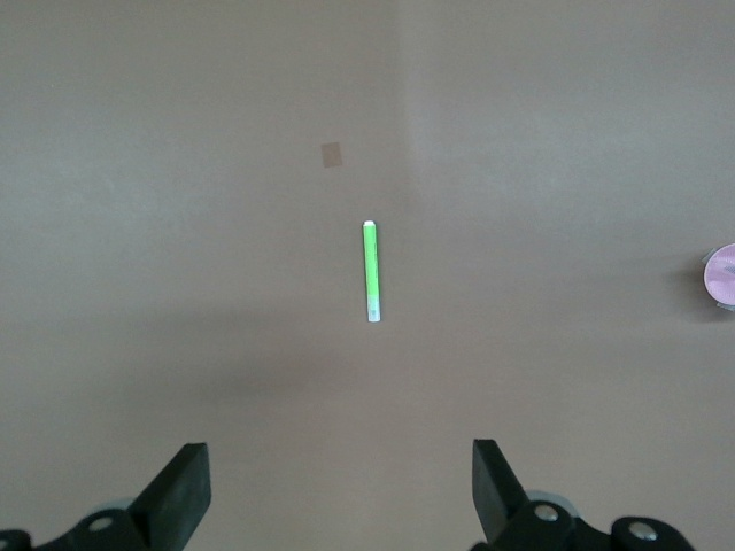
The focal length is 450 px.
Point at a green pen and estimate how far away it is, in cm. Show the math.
Position in the image: (370, 272)
Opposite edges: (369, 220), (374, 321)
Size in pixels = sqrt((374 - 369)^2 + (321 - 220)^2) = 101 px
Physical size ≈ 13.4 cm
Distance from the camera = focal length * physical size / size in pixels = 450 * 13.4 / 101 = 59.7 cm
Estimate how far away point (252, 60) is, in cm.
56.0
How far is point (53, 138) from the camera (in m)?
0.579
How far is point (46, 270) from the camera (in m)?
0.600
